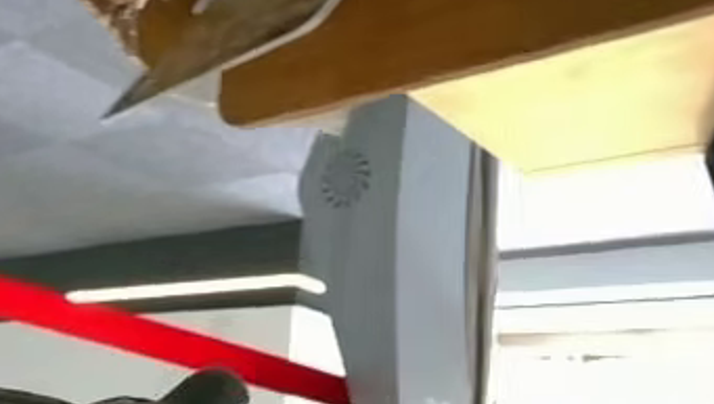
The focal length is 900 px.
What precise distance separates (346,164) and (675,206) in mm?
1899

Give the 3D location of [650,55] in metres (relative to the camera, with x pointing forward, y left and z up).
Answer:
(0.462, -0.148, 0.074)

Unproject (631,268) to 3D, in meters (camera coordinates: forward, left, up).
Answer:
(3.317, -1.003, -0.247)

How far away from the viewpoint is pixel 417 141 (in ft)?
4.523

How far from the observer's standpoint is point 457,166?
4.877 feet

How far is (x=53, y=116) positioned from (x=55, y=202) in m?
0.783

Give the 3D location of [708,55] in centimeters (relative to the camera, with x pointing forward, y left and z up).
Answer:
(45.9, -17.7, 7.3)

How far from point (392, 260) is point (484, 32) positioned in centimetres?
111.0

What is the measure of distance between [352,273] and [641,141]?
77.9 centimetres

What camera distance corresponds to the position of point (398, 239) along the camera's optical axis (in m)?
1.293

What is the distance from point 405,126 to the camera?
1350 mm

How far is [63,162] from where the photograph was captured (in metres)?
2.794

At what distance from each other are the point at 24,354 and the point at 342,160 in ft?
9.570

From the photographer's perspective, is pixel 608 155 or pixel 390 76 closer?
pixel 390 76

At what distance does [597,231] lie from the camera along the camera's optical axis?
3244mm

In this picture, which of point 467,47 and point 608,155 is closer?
point 467,47

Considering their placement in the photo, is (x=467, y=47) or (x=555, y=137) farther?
(x=555, y=137)

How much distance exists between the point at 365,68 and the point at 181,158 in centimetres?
258.7

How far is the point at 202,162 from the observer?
9.001 ft

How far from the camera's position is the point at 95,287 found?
3.686 metres

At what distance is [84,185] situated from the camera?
3009mm
